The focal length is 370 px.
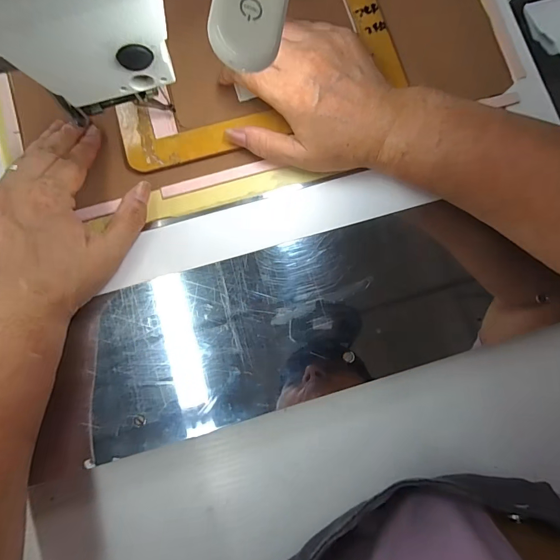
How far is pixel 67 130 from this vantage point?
1.001 feet

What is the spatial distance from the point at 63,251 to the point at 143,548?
0.222 meters

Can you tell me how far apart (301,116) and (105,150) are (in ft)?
0.546

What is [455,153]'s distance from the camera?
0.233 metres

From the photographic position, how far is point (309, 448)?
294mm

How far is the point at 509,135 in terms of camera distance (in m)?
0.219

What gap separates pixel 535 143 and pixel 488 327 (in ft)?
0.710

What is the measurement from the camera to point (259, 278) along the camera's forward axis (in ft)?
0.976

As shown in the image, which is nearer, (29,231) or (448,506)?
(448,506)

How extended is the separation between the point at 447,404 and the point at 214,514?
0.196 m

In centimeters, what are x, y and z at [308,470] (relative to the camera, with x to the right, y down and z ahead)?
(2.4, 14.5, 29.4)

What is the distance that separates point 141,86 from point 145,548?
1.048 feet

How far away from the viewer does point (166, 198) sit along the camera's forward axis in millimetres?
307

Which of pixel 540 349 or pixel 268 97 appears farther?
pixel 540 349

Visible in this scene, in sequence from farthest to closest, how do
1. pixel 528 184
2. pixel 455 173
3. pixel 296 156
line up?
pixel 296 156, pixel 455 173, pixel 528 184

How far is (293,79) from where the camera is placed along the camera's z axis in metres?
0.244

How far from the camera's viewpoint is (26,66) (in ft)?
0.654

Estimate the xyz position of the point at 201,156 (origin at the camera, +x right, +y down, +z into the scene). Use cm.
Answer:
(-6.1, -10.1, 30.5)

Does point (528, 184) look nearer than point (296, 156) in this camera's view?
Yes

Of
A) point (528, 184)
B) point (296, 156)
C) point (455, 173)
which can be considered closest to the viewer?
point (528, 184)

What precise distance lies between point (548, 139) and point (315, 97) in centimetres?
14.8

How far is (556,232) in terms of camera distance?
21.8cm

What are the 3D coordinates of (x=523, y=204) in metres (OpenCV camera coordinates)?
(0.156, -0.049, 0.224)
